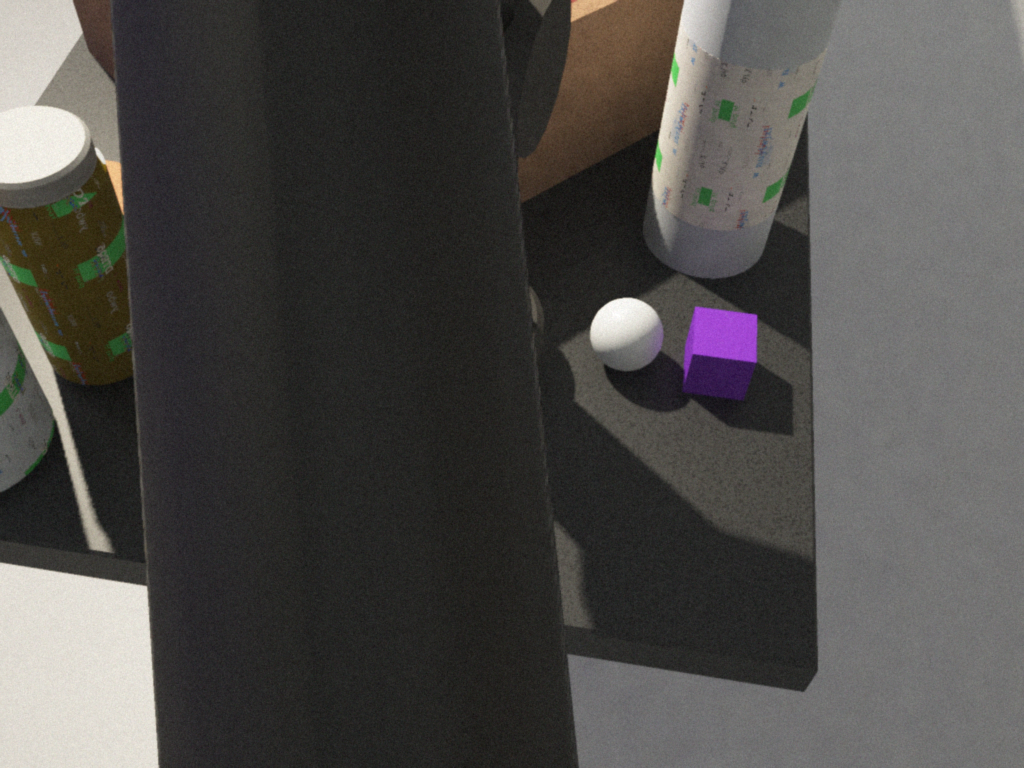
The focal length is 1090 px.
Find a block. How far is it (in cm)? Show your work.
Position in the image: (720, 353)
Opposite edges: (715, 395), (726, 311)
Apparent size = sqrt((726 - 715)^2 + (395 - 311)^2) = 85 px
True size ≈ 4.6 cm
Distance from the camera = focal length * true size / apparent size = 1090 * 4.6 / 85 = 59.0 cm
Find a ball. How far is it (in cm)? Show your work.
Position in the image: (626, 334)
Opposite edges: (601, 360), (652, 309)
Apparent size = sqrt((652 - 601)^2 + (360 - 309)^2) = 72 px
True size ≈ 3.9 cm
Distance from the camera = focal length * true size / apparent size = 1090 * 3.9 / 72 = 59.0 cm
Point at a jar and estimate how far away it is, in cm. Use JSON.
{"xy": [65, 243], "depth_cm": 50.2}
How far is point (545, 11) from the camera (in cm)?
41.5
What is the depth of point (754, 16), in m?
0.513
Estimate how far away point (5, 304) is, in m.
0.621
